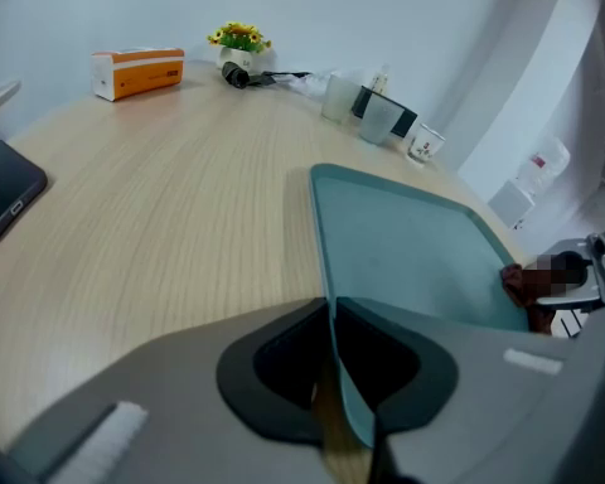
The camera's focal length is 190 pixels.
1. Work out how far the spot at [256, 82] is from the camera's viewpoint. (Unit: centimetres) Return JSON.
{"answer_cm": 40.0}
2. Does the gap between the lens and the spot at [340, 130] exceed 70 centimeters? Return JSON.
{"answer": false}
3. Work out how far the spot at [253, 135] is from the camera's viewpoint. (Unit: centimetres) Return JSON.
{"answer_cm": 22.8}
